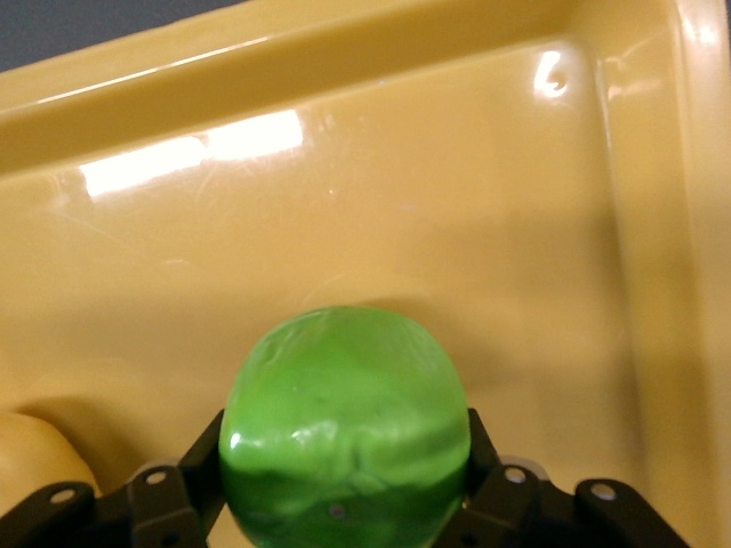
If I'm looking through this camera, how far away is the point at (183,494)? The distance from the camera to the point at (183,494) is 103 mm.
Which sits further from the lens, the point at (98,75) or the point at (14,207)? Measured from the camera, the farther of the point at (14,207) and the point at (98,75) is the point at (14,207).
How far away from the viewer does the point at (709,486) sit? Judging by eye, the point at (709,486) is 150 mm from the camera.
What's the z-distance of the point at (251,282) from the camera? In camera coordinates, the point at (251,282) has a depth of 174 mm.
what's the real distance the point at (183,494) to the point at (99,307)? The actual distance between the point at (183,494) and the point at (99,307) is close to 111 mm.
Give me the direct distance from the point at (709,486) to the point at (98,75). The actual distance between the point at (709,486) and the point at (98,75) is close to 241 mm.
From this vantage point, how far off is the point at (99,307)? The range from the camera to the point at (99,307) is 181 mm.
